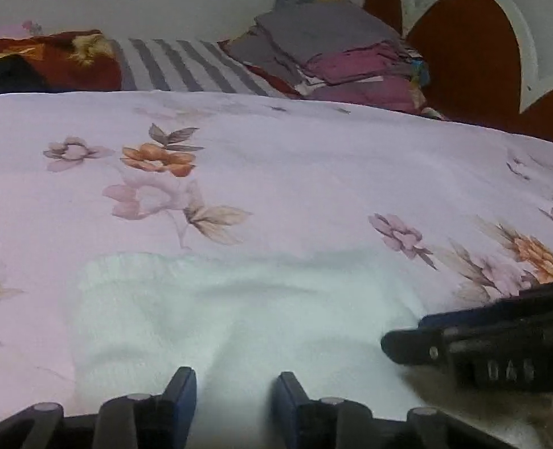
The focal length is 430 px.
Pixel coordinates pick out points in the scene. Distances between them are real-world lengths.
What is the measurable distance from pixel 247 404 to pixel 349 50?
4.703 feet

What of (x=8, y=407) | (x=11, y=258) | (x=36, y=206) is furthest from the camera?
(x=36, y=206)

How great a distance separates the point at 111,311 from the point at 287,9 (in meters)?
1.70

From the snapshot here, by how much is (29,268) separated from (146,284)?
0.218 feet

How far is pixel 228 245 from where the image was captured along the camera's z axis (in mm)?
255

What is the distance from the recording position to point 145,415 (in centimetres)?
10.1

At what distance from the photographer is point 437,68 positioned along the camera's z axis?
1.53 m

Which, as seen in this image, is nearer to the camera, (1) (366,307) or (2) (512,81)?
(1) (366,307)

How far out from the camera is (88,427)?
0.285 ft

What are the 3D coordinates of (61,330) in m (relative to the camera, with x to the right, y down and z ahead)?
(-0.099, 0.047, 0.175)

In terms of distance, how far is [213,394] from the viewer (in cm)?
15.8

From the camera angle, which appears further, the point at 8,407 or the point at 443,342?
the point at 443,342

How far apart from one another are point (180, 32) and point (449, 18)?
1.10m

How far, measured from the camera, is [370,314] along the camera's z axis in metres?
0.21

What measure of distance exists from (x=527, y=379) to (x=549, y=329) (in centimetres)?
2.3

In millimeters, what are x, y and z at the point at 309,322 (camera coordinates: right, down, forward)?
(16, 47, 200)

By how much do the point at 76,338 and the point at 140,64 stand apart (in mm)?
1344

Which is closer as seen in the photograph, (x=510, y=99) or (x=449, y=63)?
(x=510, y=99)

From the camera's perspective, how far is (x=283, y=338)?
18.8 centimetres

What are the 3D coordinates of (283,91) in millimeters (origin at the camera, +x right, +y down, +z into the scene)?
(29, -438, 1346)

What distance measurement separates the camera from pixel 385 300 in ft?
0.74

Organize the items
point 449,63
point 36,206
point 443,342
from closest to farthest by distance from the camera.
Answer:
point 443,342 → point 36,206 → point 449,63

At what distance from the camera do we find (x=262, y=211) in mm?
292
